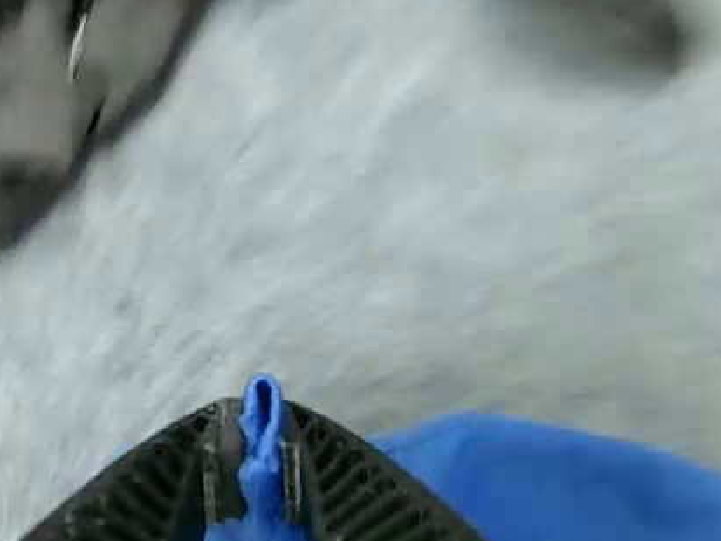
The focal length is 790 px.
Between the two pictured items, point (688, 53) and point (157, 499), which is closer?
point (157, 499)

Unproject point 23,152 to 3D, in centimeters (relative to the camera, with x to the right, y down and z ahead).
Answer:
(-9.1, -3.2, 20.8)

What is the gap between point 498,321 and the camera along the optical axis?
0.265 m

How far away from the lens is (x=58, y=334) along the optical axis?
0.776 ft

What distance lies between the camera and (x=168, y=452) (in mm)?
115

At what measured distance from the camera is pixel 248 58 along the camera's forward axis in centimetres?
25.3

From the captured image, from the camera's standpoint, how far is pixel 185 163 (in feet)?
0.814

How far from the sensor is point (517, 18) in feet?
0.888

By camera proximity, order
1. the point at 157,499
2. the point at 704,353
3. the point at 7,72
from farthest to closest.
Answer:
1. the point at 704,353
2. the point at 7,72
3. the point at 157,499

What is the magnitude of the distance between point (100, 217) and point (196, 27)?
0.067 metres

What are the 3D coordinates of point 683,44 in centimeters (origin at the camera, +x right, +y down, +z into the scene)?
(10.8, -7.6, 28.3)

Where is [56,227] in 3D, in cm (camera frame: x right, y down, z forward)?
(-9.4, -1.3, 23.9)

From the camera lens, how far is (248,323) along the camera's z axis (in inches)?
9.78

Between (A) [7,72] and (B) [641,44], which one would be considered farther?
(B) [641,44]

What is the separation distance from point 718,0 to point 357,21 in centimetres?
12.6

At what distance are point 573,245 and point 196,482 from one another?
0.617ft

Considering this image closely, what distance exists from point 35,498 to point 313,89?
0.505 feet

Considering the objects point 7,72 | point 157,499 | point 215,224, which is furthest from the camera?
point 215,224

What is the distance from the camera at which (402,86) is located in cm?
26.2

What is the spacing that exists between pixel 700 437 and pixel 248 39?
19.9 cm

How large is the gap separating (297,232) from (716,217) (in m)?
0.143

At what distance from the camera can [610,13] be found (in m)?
0.278

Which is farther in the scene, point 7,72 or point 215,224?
point 215,224
